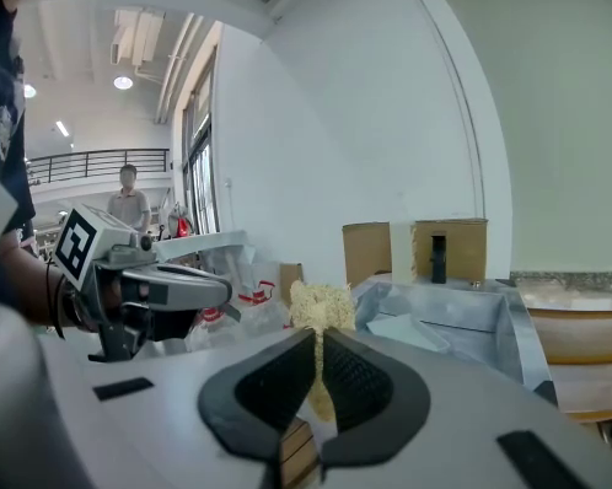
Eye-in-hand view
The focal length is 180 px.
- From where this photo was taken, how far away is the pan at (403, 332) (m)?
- About 0.51 metres
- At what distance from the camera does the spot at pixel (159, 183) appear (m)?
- About 4.57 metres
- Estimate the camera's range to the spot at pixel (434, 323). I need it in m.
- About 0.51 metres
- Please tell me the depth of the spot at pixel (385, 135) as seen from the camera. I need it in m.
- About 0.68 metres
